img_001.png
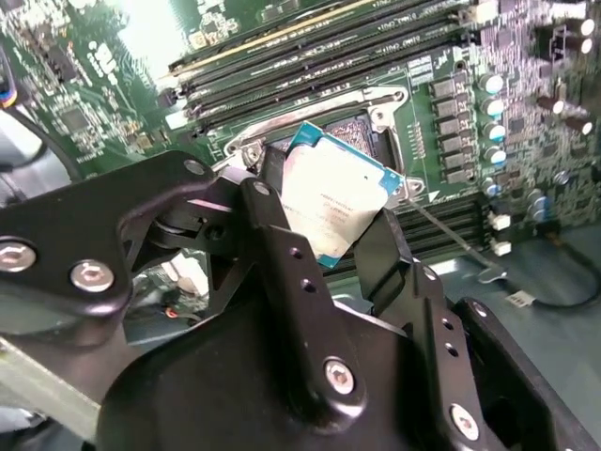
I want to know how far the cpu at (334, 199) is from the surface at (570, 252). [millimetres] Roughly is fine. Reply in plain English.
Straight line: 169 mm.
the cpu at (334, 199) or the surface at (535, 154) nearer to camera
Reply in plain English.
Closer: the cpu at (334, 199)
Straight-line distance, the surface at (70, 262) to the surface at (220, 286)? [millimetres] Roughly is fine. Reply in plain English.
Close to 48 mm.
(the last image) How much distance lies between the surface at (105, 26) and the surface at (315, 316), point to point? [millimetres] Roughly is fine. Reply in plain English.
Roughly 180 mm in a straight line.
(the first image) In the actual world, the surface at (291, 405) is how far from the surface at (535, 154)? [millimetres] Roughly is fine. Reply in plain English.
The distance is about 212 mm.
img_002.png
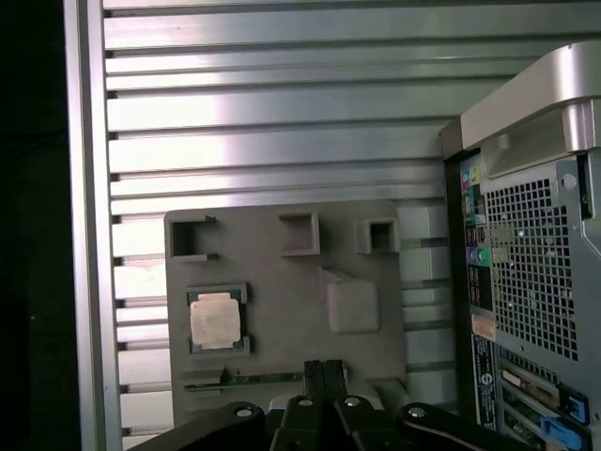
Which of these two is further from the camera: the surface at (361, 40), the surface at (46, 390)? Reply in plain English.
The surface at (46, 390) is more distant.
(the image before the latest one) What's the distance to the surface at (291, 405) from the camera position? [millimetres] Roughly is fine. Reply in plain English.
It's roughly 63 mm from the lens.
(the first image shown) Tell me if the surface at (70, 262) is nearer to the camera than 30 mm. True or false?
False
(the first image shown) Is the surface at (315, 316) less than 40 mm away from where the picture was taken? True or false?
False
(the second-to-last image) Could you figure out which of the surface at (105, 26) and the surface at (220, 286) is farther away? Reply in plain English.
The surface at (105, 26), by depth.
